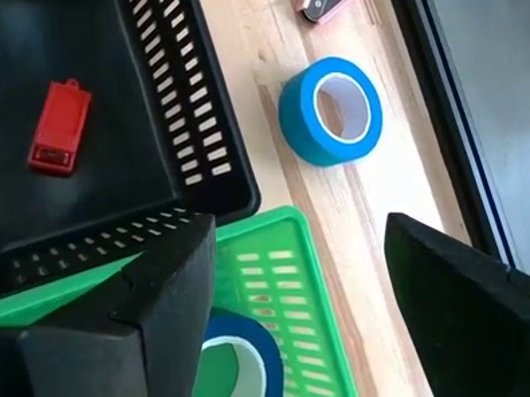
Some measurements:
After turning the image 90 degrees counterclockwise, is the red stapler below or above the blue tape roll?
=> below
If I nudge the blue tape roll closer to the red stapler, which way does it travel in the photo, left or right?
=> left
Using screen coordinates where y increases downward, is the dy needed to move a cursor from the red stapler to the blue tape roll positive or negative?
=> positive
